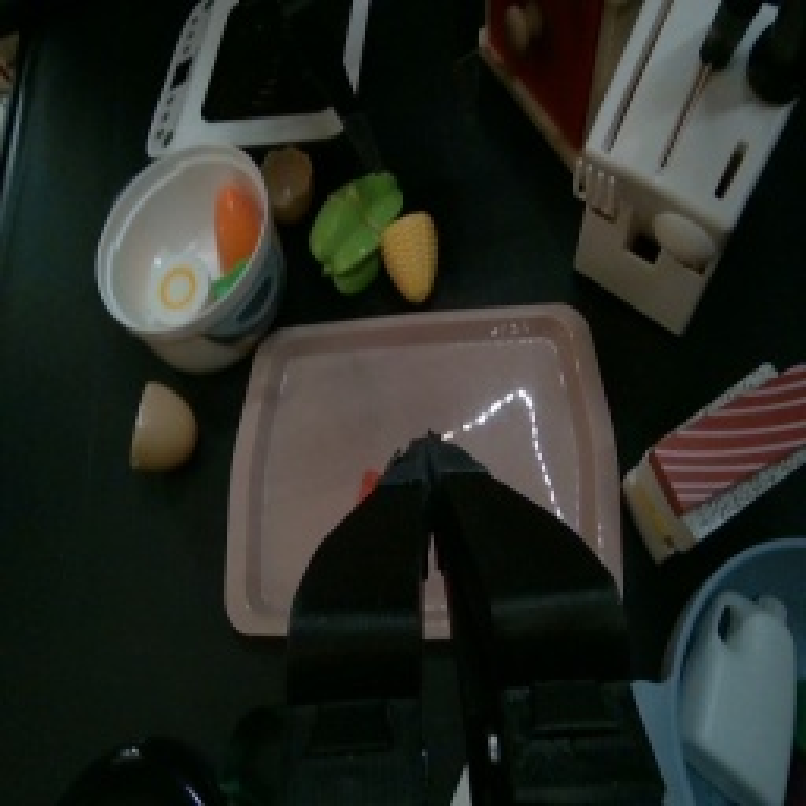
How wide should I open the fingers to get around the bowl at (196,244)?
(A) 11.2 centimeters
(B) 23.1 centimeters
A

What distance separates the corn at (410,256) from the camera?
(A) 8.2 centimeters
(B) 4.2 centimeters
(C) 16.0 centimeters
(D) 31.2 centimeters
D

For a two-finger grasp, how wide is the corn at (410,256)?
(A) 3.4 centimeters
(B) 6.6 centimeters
A

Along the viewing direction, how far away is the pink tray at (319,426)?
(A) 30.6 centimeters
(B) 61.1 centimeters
A

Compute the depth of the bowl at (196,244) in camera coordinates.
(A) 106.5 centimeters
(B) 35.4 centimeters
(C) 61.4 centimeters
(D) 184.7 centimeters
B

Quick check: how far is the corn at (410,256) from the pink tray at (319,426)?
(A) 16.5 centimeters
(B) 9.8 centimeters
B

